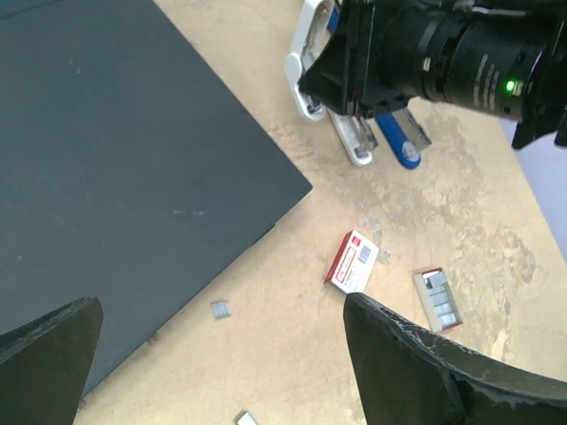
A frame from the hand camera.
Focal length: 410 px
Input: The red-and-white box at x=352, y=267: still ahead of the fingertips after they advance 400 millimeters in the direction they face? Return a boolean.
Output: False
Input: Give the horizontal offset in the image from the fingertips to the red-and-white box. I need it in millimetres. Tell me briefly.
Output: Close to 118 millimeters to the right.
